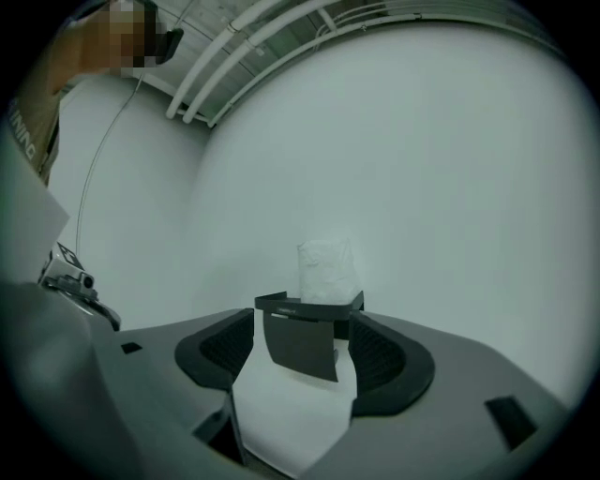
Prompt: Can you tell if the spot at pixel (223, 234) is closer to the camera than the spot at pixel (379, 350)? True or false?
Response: False

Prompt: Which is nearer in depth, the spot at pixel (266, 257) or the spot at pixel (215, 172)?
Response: It looks like the spot at pixel (266, 257) is nearer.

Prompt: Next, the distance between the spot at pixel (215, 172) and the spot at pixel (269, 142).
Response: Around 483 millimeters.

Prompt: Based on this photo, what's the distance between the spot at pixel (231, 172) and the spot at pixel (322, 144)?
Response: I'd say 491 millimeters.

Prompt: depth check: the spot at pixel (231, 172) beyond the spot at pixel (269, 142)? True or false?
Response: True

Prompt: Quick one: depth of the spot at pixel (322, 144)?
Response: It's about 338 millimeters away.

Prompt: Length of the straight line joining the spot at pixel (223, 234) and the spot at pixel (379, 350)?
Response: About 597 millimeters.

